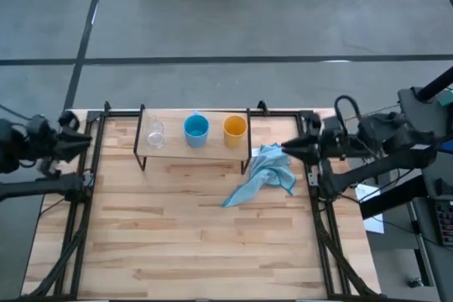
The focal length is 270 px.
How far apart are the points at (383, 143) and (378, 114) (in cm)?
5.8
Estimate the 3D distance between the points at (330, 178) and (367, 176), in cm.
36.4
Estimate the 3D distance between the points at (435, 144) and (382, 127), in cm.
27.9
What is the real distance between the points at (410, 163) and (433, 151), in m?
0.071
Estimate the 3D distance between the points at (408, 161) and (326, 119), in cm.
38.4
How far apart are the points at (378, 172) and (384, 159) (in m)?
0.042
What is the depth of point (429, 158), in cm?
71.6
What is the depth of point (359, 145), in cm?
59.2
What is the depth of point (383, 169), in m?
0.807
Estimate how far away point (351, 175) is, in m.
0.868
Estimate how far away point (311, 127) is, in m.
0.672
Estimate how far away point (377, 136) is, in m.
0.518
